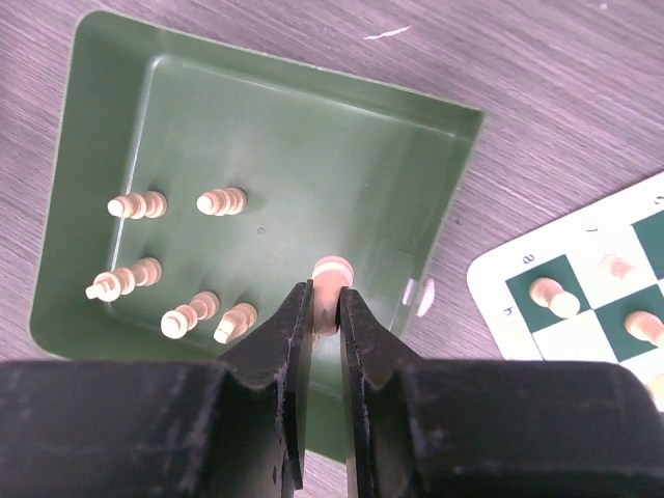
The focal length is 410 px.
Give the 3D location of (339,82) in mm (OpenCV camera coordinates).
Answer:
(3, -80, 194)

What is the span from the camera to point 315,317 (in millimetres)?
139

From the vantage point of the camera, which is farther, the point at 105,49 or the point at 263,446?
the point at 105,49

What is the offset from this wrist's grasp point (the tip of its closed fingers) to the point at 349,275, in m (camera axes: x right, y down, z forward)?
(0.009, -0.007, 0.012)

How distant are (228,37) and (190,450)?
255 millimetres

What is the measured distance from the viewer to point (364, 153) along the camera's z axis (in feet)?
0.777

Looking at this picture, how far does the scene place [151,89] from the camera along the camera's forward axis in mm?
248

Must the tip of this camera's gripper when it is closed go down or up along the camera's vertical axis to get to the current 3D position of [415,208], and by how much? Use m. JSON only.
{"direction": "up", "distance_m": 0.042}

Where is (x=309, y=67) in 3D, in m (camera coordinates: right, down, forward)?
(-0.011, -0.082, 0.183)

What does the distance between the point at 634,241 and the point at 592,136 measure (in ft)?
0.206

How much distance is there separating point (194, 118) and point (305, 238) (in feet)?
0.327

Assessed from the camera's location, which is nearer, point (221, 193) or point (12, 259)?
point (221, 193)

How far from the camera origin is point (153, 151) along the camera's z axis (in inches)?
10.02

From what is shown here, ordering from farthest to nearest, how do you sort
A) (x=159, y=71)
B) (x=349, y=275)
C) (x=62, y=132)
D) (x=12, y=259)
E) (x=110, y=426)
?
(x=12, y=259)
(x=159, y=71)
(x=62, y=132)
(x=349, y=275)
(x=110, y=426)

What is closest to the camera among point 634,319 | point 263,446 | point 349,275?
point 263,446

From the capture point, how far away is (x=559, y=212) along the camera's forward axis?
0.749ft

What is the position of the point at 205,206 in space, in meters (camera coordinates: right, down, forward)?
(-0.067, -0.022, 0.213)

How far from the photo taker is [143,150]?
25.5 cm

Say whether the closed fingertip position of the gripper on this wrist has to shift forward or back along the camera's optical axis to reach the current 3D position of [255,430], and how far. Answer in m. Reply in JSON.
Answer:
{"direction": "back", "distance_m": 0.097}

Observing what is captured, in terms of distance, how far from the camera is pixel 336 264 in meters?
0.164

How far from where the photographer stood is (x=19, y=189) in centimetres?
27.3

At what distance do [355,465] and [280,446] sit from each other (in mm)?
15

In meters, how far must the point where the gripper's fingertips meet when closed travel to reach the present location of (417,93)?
0.096

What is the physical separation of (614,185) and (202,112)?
9.48 inches

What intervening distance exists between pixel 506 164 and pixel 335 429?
0.178 metres

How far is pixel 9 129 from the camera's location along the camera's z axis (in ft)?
0.878

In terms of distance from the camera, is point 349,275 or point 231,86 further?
point 231,86
